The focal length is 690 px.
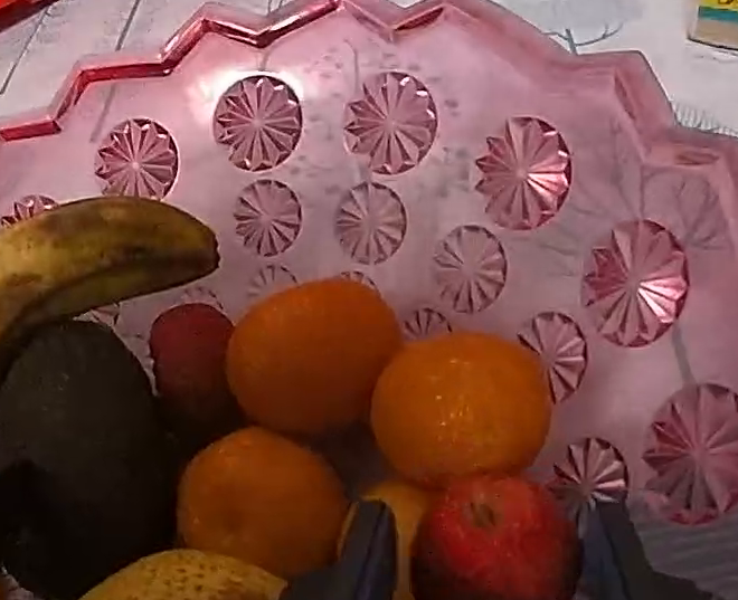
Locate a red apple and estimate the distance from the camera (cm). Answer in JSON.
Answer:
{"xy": [495, 558], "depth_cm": 10.0}

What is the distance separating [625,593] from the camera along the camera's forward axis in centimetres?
8.3

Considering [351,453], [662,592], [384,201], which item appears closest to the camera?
[662,592]

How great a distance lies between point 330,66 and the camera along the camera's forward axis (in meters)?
0.20

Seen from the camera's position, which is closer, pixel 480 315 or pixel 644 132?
pixel 644 132

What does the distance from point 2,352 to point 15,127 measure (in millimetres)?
76

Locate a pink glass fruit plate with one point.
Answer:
(309, 32)

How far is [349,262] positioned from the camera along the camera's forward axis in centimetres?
20.2

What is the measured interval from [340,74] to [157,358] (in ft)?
0.31

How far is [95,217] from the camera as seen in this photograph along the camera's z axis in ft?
0.61

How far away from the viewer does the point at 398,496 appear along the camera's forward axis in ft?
0.48

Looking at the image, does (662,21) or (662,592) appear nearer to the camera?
(662,592)

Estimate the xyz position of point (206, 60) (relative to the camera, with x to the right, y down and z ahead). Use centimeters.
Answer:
(-5.3, -7.5, 20.2)

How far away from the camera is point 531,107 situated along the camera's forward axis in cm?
16.6

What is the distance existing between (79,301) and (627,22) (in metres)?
0.23

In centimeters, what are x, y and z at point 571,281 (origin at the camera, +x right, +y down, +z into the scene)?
(4.9, -0.5, 16.1)

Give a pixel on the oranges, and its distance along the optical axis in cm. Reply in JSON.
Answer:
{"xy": [460, 407], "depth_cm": 13.9}

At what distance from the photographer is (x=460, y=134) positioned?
0.598 feet

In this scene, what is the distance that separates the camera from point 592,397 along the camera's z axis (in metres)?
0.15

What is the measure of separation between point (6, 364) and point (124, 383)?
0.04 metres
